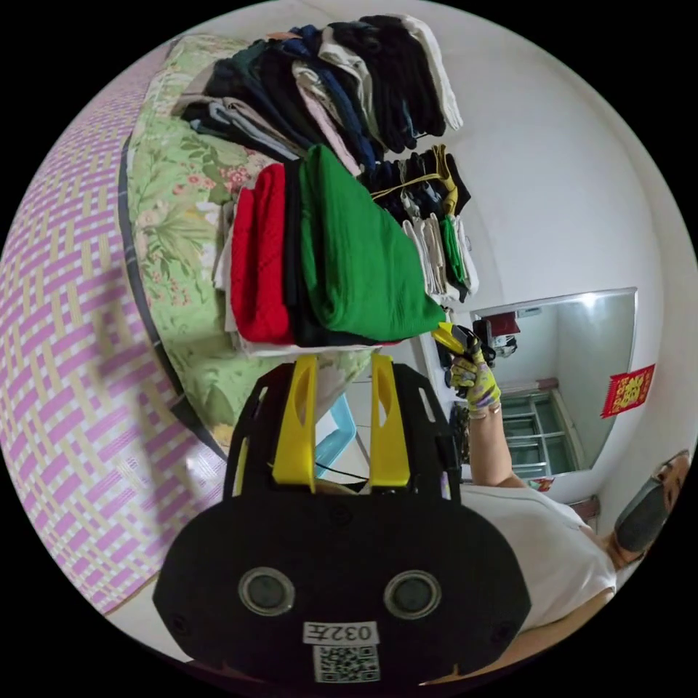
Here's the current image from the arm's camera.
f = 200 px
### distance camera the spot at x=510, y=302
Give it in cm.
116.9 cm

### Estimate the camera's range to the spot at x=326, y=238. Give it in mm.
172 mm

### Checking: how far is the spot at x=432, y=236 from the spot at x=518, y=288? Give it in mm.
1085 mm

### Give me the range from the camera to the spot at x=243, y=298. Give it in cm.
18.8 cm

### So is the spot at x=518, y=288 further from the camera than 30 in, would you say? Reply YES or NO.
YES

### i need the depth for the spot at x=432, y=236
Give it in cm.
53.6 cm

